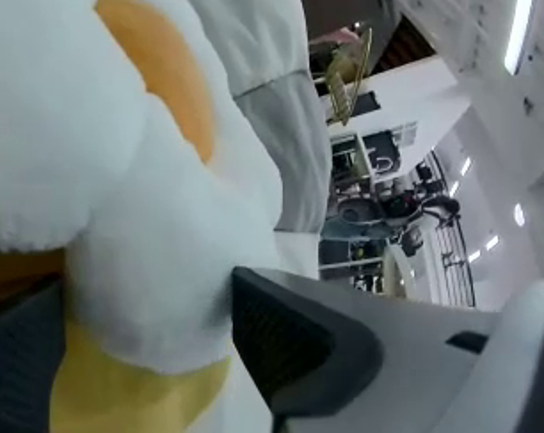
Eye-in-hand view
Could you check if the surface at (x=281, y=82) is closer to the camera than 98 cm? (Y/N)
Y.
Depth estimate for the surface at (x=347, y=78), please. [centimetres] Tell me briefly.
Approximately 414.6 cm.
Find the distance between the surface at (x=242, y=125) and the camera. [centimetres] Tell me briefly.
22.8 cm.
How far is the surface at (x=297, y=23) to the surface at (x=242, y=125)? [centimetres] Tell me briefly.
Somewhere around 29.1 cm.
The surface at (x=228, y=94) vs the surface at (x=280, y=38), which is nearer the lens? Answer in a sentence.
The surface at (x=228, y=94) is closest.
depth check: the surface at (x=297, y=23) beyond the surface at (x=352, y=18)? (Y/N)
N.
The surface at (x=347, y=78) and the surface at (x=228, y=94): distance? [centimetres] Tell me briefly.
Estimated: 458.3 cm.
